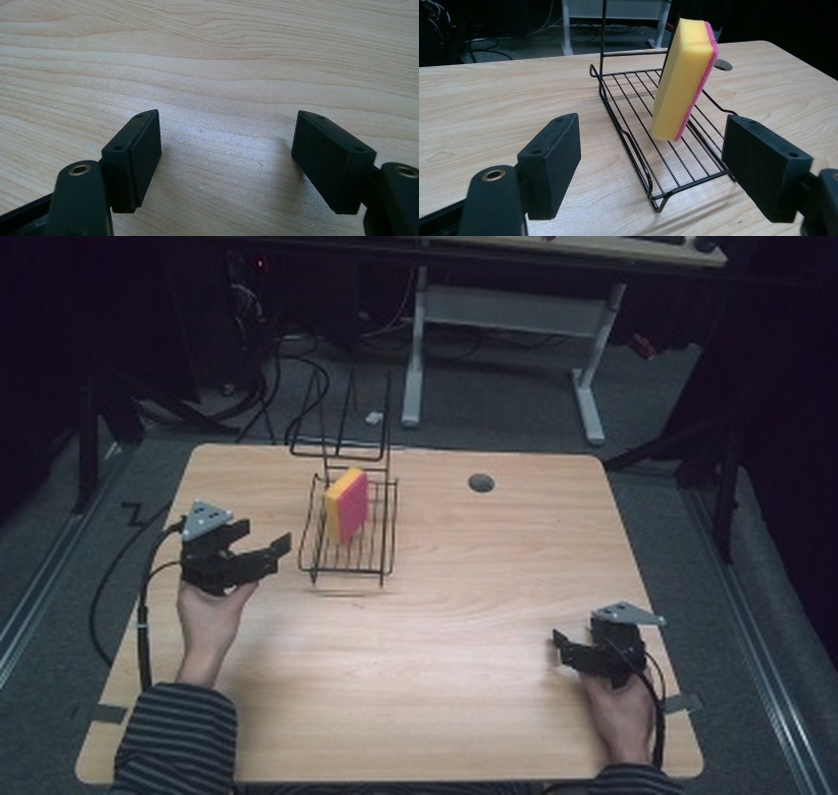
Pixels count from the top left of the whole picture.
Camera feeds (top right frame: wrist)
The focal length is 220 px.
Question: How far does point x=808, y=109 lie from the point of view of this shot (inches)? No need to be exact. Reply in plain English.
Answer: About 15 inches.

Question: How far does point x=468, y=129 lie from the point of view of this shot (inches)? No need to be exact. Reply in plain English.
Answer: About 10 inches.

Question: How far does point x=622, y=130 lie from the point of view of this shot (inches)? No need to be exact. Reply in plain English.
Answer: About 11 inches.

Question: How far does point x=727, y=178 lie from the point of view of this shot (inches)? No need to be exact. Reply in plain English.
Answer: About 10 inches.

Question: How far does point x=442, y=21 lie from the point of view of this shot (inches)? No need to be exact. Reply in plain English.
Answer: About 51 inches.

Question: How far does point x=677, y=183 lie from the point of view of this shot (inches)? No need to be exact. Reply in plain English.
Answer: About 10 inches.

